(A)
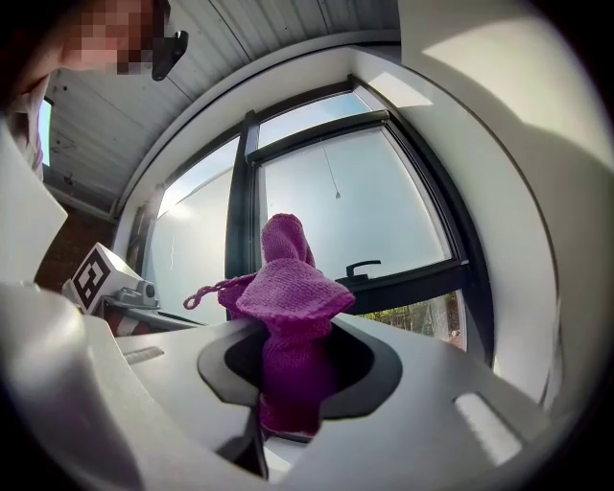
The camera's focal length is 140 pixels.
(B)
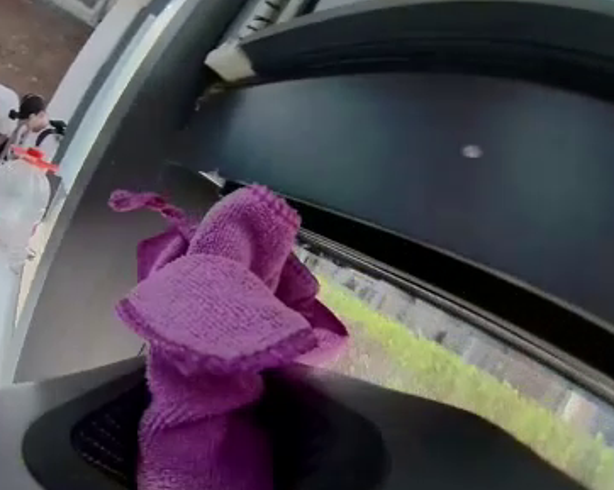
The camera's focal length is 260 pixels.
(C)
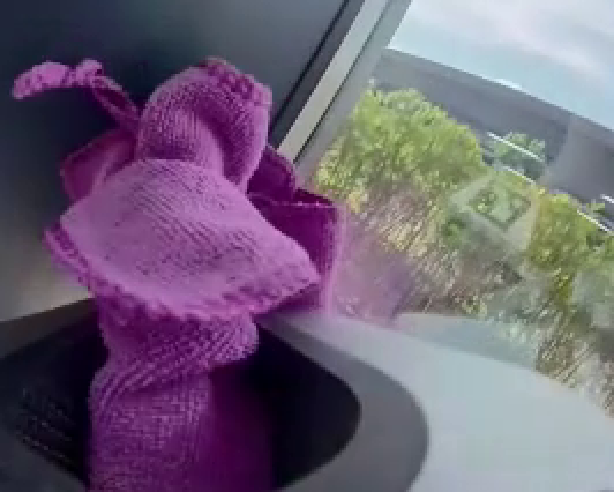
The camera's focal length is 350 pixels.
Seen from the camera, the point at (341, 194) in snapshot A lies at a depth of 59 cm.
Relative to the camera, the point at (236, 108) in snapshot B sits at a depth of 14 cm.
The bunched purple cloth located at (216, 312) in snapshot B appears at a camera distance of 6 cm.
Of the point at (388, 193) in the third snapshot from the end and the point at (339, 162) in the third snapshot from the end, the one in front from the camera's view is the point at (388, 193) in the third snapshot from the end.
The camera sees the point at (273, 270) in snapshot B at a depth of 9 cm.
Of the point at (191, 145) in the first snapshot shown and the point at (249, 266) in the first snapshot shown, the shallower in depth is the point at (249, 266) in the first snapshot shown.
